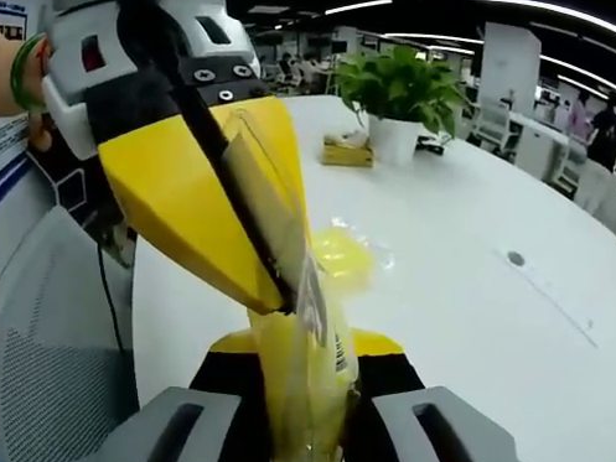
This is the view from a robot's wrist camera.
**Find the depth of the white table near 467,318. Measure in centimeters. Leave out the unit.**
28.7

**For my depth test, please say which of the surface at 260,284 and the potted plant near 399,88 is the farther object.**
potted plant near 399,88

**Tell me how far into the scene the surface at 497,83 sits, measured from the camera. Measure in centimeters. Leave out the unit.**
349.9

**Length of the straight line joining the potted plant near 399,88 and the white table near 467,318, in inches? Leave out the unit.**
19.9

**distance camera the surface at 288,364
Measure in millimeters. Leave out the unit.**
64

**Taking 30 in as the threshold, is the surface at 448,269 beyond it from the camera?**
no

